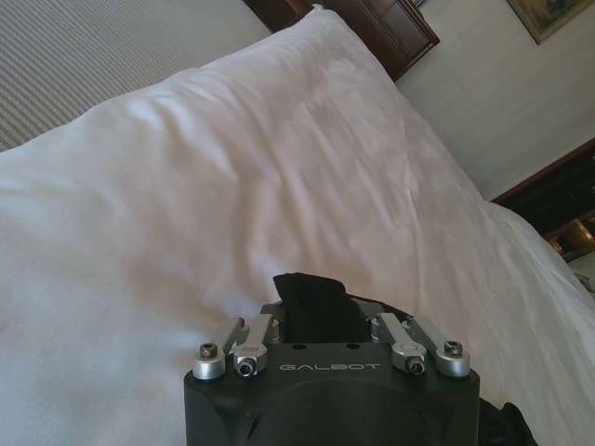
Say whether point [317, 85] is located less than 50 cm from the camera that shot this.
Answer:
no
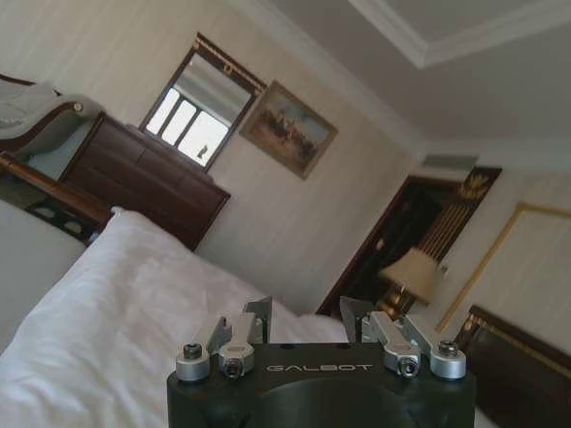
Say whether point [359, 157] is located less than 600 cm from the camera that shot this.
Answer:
yes
